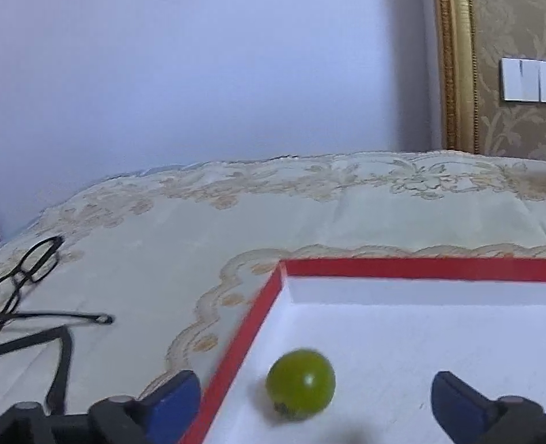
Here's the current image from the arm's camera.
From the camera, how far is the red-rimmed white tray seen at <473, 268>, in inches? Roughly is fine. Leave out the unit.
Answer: 10
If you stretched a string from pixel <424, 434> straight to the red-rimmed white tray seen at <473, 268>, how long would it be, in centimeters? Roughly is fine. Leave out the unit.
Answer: 12
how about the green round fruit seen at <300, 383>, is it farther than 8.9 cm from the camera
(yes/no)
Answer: yes
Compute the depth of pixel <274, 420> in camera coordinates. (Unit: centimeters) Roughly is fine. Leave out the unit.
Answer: 20
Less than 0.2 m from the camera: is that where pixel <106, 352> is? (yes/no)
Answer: no
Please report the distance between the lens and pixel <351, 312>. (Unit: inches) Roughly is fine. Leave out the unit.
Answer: 11
